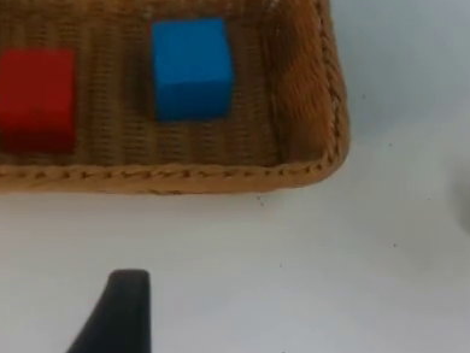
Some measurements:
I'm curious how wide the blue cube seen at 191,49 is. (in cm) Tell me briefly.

Close to 5.1 cm.

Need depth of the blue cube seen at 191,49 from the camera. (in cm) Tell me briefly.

I'd say 48.4 cm.

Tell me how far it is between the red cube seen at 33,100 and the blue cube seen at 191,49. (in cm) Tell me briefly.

It comes to 10.8 cm.

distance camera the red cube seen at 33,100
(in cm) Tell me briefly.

Maybe 46.1 cm.

